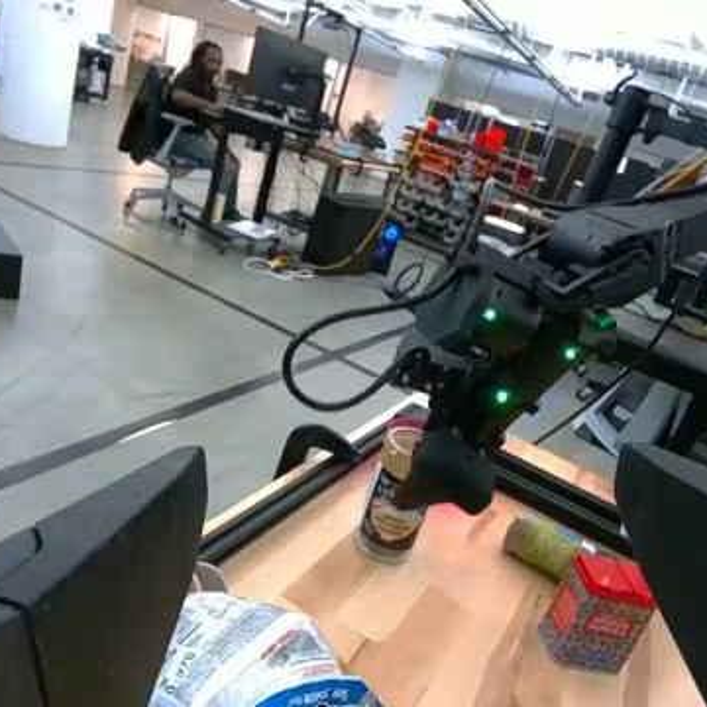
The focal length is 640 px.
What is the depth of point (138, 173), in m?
5.456
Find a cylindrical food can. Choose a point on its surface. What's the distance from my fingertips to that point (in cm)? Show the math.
Where the fingertips would meet: at (414, 470), depth ≈ 11.0 cm
Cylindrical food can: at (385, 527), depth ≈ 56.1 cm
Forward = object depth - fingertip depth = 56.1 - 11.0 = 45.1 cm
Right of the fingertips ≈ 1.7 cm
Down from the fingertips ≈ 12.9 cm
Distance = √(forward² + right² + down²) = √(45.1² + 1.7² + 12.9²) = 46.9 cm
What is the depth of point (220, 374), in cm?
270.9
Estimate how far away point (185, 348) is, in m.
2.829
